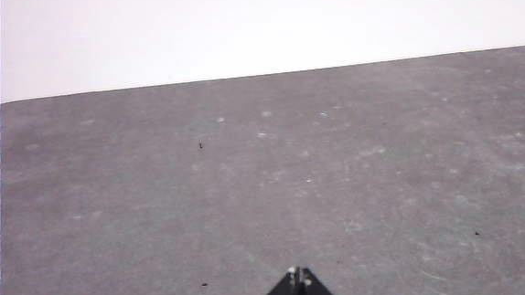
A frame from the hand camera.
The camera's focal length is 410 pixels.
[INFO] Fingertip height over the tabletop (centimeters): 12
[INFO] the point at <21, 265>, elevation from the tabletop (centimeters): 0
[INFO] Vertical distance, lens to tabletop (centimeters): 22
